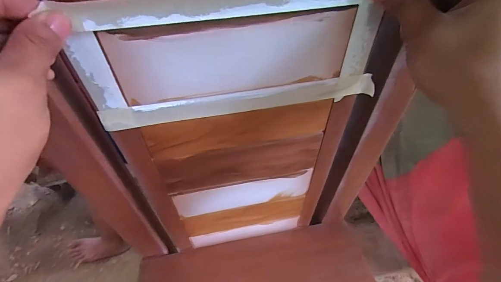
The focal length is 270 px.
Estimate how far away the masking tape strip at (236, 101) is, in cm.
27.2
